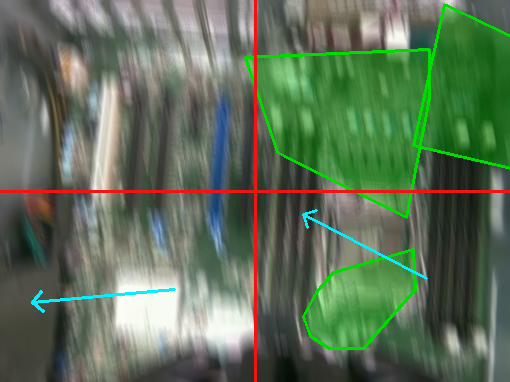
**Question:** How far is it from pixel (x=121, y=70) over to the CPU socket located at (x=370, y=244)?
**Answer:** ~23 cm

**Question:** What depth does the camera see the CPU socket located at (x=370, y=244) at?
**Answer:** ~26 cm

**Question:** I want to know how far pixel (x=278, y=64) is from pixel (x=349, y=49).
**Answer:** ~5 cm

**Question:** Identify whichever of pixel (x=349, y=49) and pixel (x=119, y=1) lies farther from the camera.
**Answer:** pixel (x=349, y=49)

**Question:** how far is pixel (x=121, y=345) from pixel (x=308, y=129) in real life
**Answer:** ~20 cm

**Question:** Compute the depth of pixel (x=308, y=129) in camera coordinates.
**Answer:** ~25 cm

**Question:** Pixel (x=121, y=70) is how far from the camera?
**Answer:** ~27 cm

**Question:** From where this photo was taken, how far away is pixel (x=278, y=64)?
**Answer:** ~27 cm

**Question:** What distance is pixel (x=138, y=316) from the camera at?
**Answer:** ~25 cm

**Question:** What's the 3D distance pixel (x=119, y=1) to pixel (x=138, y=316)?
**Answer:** ~21 cm

